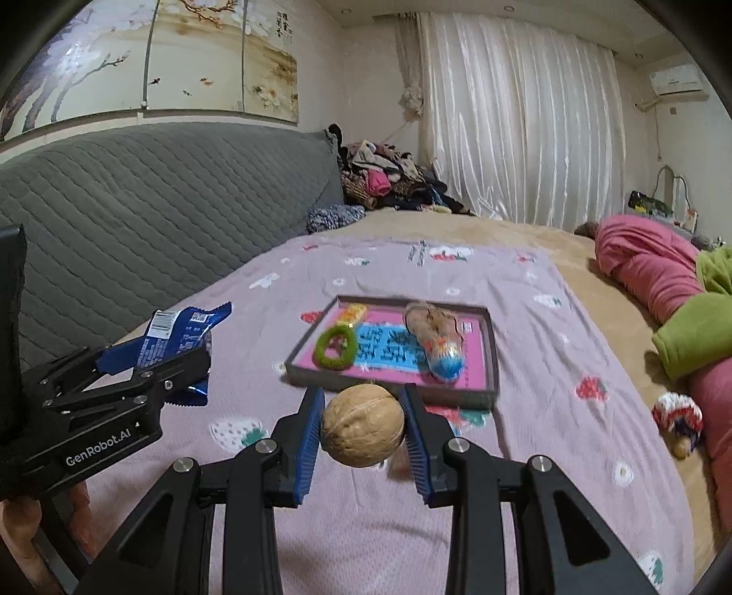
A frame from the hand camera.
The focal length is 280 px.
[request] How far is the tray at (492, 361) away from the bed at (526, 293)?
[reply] 12.0 in
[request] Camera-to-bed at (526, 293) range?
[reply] 23.2 in
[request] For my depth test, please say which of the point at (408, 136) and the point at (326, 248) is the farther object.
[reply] the point at (408, 136)
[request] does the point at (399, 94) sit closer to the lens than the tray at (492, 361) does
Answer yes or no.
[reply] no
